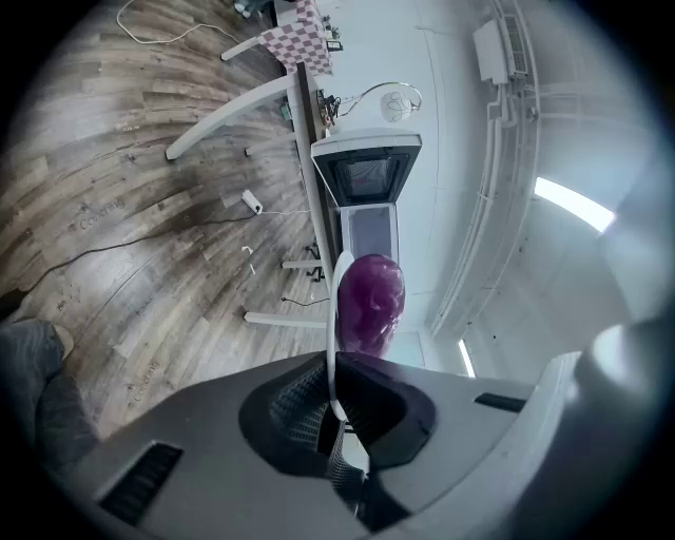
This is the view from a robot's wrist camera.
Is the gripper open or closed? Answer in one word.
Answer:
Closed
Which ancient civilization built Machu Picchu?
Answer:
The Inca
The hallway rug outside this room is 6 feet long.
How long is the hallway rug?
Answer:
The hallway rug is 6 feet long.
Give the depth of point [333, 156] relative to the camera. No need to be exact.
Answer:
307 millimeters
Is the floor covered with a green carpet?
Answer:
No, it's wood-look planks.
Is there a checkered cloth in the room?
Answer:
Yes, there is.
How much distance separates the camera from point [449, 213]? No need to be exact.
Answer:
2416 millimeters
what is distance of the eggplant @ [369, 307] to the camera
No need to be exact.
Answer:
120 millimeters
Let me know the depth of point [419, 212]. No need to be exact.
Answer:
2492 millimeters
